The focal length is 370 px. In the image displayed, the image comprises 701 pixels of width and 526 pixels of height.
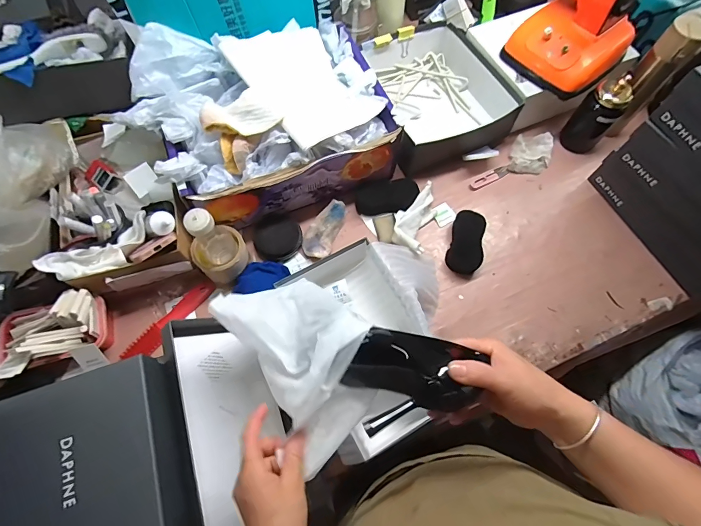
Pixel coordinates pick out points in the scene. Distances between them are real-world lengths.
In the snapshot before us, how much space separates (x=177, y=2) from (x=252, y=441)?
2.249 ft

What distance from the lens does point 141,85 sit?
632 mm

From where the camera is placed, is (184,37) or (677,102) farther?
(184,37)

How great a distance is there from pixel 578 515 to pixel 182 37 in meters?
0.82

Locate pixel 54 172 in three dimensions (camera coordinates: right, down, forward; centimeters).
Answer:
(-51.2, -15.7, 63.8)

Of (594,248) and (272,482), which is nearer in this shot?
(272,482)

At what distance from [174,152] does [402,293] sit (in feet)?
1.49

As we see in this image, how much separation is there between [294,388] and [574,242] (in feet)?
2.02

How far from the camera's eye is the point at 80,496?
40.3cm

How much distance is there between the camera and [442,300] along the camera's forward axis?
0.69 m

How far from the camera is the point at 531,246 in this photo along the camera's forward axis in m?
0.72

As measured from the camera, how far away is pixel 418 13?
0.95m

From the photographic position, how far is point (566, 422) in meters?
0.34

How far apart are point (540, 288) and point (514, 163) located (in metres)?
0.28

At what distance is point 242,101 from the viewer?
0.59 m

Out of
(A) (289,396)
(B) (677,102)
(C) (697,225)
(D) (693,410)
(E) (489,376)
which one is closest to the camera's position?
(E) (489,376)

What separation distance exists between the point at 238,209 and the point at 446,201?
1.370 feet

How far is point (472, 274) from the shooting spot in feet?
2.31

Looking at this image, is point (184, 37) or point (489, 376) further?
point (184, 37)

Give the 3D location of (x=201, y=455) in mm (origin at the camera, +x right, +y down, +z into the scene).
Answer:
(-206, 266, 508)

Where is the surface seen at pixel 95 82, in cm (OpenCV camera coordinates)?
(-53.1, -37.5, 76.5)

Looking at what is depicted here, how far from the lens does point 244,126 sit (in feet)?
1.95

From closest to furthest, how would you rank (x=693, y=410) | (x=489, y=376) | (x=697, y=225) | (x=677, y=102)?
1. (x=489, y=376)
2. (x=677, y=102)
3. (x=697, y=225)
4. (x=693, y=410)
